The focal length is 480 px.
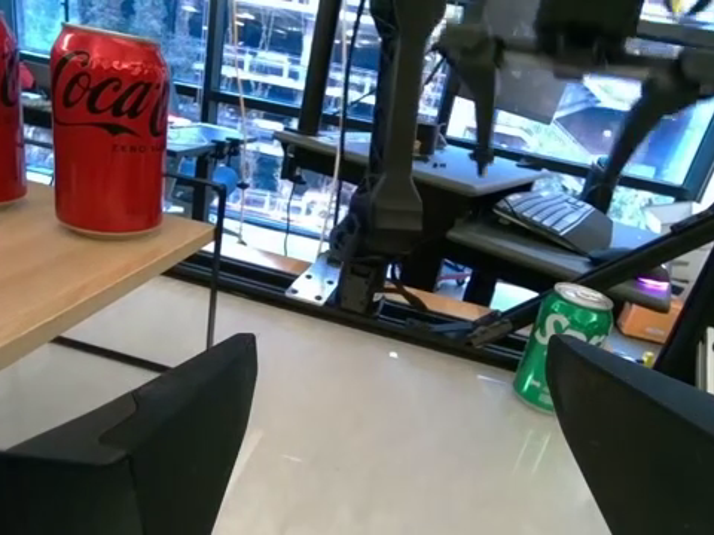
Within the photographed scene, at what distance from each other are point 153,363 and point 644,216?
3.470 m

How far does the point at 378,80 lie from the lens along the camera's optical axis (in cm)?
51.7

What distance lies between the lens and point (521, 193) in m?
1.082

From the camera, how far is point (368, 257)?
56.0 cm

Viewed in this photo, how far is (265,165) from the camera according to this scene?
2765mm

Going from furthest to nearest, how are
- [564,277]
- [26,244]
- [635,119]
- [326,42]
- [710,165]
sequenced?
1. [710,165]
2. [326,42]
3. [564,277]
4. [635,119]
5. [26,244]

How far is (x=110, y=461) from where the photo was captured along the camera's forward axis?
0.055m

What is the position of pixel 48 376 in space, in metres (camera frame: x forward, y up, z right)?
(0.391, -0.091, -0.258)

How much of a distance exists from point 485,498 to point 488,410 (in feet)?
0.383

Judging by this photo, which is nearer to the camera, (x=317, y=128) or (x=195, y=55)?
(x=317, y=128)

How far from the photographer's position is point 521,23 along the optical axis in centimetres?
32.3

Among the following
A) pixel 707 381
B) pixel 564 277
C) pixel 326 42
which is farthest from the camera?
pixel 326 42

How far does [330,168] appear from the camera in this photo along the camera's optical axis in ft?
3.176

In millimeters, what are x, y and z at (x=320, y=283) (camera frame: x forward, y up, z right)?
(625, -20, -48)

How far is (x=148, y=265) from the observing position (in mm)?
282

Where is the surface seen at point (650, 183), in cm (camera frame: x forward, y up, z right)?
(315.2, 54.3, 189.7)

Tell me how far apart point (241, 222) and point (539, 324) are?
8.197 ft

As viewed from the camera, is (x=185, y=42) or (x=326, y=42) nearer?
(x=326, y=42)

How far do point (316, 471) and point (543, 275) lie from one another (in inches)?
21.98

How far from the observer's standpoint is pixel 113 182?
284 mm

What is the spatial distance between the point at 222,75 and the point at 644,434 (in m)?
3.537

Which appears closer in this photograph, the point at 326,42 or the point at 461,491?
the point at 461,491

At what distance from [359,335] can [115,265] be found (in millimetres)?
332
